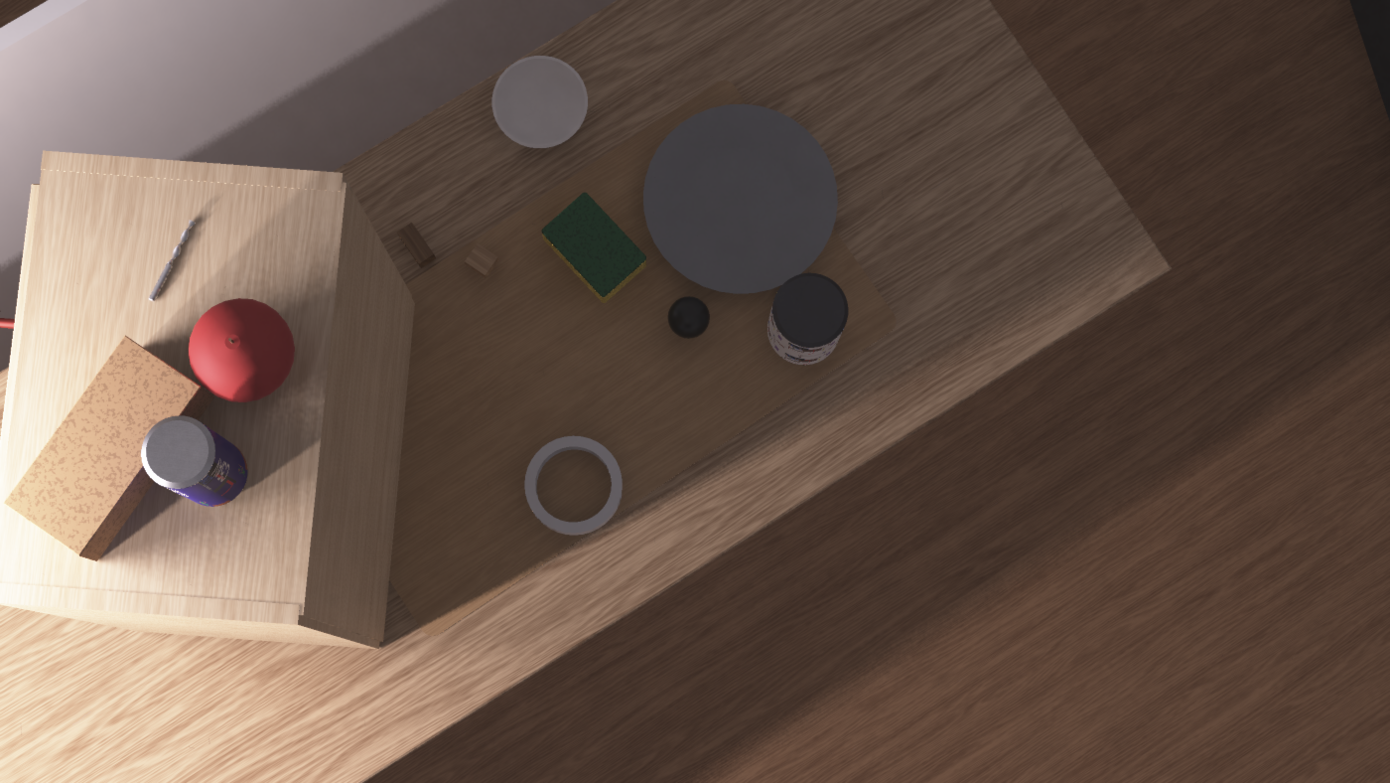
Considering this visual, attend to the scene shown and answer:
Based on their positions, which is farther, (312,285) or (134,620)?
(134,620)

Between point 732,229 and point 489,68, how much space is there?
86.0cm

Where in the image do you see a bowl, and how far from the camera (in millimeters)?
(539, 101), 2260 millimeters

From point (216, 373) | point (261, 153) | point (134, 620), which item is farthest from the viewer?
point (261, 153)

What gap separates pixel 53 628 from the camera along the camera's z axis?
7.127 ft

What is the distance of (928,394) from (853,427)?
8.4cm

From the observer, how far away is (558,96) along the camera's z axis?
2261 mm

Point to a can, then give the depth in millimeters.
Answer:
(194, 461), 1566 millimeters

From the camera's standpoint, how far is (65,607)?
1.68 m

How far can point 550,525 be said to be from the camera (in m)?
2.17

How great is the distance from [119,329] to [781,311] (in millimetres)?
672

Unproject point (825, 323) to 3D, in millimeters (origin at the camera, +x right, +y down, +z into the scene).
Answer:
(127, -66, 2118)

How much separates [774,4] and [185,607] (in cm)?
95.7

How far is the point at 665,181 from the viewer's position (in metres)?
2.24

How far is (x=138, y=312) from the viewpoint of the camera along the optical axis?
67.63 inches

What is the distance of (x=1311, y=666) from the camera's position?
296.3 centimetres

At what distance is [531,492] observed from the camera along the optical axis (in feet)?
7.13

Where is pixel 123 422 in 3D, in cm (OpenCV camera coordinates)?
(-43.2, 2.4, 165.0)

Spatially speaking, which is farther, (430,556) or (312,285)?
(430,556)
